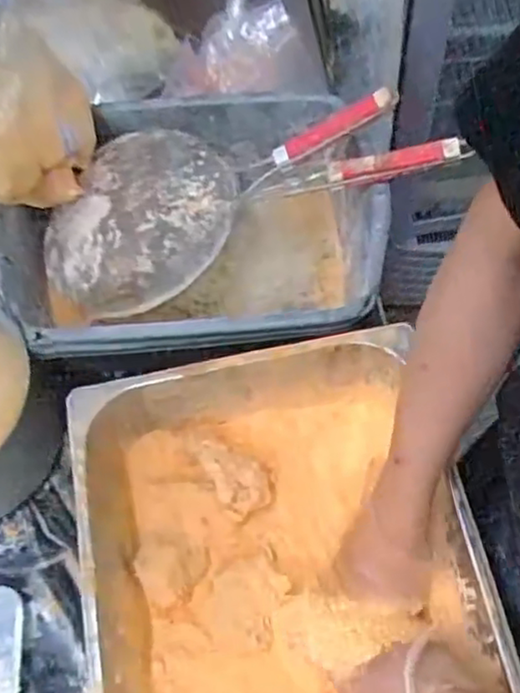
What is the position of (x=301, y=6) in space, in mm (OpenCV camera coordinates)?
(60, -456, 953)

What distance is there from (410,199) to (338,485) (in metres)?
0.32

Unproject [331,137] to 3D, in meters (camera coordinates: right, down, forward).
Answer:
(0.076, -0.212, 0.705)

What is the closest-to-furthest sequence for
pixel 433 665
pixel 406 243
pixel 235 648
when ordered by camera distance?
pixel 433 665 < pixel 235 648 < pixel 406 243

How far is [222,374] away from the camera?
2.019 feet

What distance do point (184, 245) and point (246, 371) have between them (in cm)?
14.7

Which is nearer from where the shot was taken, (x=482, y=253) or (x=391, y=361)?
(x=482, y=253)

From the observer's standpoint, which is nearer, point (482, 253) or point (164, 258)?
point (482, 253)

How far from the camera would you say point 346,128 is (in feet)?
2.31

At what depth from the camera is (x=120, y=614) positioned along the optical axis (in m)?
0.55

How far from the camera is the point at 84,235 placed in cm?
69.6

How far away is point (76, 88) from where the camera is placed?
0.71 meters

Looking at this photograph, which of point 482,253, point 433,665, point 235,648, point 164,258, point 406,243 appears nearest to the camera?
point 482,253

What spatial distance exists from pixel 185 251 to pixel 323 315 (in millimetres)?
151

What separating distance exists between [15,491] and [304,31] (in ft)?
2.40

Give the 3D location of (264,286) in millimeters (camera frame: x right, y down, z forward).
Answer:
(8, -68, 803)

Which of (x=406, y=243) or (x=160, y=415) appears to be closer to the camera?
(x=160, y=415)

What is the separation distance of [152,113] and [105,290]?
0.23 metres

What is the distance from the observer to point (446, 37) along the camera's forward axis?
114.8 cm

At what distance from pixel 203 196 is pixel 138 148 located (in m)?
0.11

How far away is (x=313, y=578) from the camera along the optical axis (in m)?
0.64

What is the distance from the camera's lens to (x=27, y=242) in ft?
2.48

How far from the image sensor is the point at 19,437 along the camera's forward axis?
68.4 centimetres
